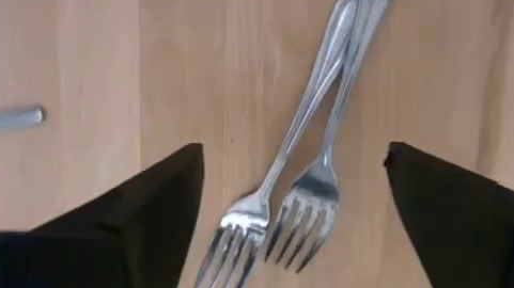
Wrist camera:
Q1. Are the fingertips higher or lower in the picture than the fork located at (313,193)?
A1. higher

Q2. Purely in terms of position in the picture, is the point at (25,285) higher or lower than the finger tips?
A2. lower

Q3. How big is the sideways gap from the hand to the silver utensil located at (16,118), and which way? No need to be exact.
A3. left 6 in

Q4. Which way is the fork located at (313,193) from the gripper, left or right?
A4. right

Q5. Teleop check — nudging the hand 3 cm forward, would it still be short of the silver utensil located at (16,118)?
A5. yes

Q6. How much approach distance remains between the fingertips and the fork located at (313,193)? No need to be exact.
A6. around 3 in

